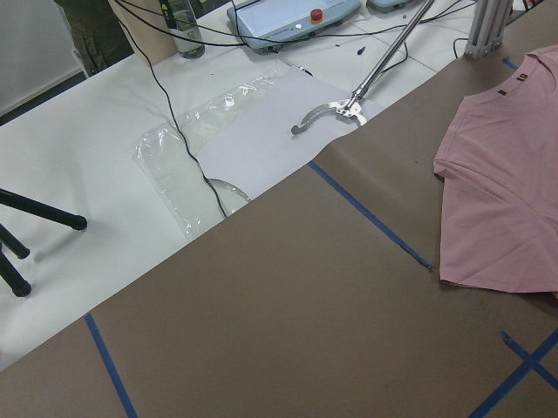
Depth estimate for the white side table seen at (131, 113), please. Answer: 95.4cm
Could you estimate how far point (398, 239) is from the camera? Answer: 56.4cm
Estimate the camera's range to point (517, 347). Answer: 46.8cm
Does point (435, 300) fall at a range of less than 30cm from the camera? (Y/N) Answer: N
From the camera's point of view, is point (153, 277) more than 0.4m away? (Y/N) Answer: Y
